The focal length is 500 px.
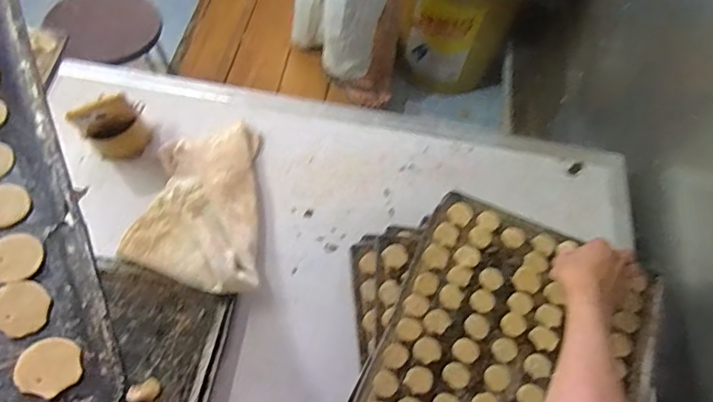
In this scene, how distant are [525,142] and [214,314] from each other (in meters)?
0.595

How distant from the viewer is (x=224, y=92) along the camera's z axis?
2.973 feet

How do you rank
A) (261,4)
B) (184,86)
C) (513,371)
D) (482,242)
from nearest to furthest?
(513,371), (482,242), (184,86), (261,4)

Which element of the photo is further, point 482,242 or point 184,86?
point 184,86

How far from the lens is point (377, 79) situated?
5.783 feet

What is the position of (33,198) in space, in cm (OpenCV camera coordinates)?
(-21.1, -0.2, 32.7)

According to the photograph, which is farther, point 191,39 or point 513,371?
point 191,39

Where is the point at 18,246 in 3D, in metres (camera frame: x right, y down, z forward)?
(-0.209, 0.028, 0.310)

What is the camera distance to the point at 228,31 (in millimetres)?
1821

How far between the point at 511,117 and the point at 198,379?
133.4cm

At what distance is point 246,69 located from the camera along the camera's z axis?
176.0 centimetres

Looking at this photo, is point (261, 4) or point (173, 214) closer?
point (173, 214)

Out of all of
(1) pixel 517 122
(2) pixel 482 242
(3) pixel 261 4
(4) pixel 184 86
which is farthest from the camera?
(3) pixel 261 4

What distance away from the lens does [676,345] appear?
2.480 ft

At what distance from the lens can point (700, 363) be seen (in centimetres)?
71.6

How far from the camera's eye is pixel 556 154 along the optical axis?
88.0cm

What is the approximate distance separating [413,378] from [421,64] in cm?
139.2

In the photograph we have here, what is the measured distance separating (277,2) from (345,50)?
21.91 inches

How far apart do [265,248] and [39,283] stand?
442 millimetres

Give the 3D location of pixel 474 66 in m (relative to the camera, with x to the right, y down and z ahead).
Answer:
(0.423, -0.478, 1.789)

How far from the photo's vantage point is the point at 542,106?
1.596 m

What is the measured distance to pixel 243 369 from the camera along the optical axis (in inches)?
26.27

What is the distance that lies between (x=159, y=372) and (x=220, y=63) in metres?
1.333
